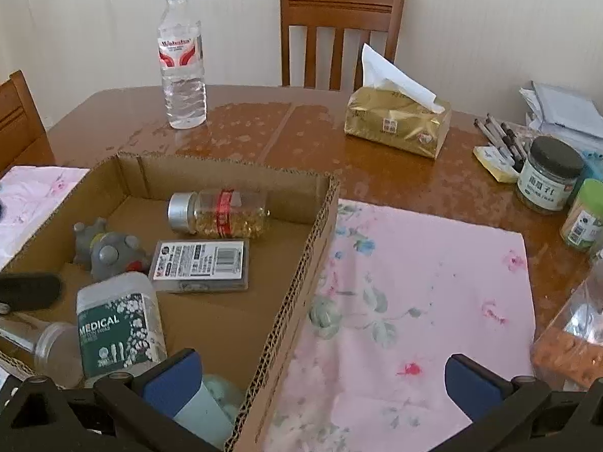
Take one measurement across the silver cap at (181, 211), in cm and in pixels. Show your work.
Physical size ≈ 3.6 cm
Opposite edges: (181, 232), (182, 192)
Size in the image = √((182 − 181)² + (232 − 192)²) = 40 px
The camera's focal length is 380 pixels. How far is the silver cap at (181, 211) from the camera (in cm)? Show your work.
Depth = focal length × physical size ÷ size in the image = 380 × 3.6 ÷ 40 = 34.2 cm
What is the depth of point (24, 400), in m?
0.063
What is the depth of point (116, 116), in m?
0.553
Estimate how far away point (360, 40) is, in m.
1.018
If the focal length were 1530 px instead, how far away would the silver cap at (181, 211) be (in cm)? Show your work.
Depth = focal length × physical size ÷ size in the image = 1530 × 3.6 ÷ 40 = 137.7 cm
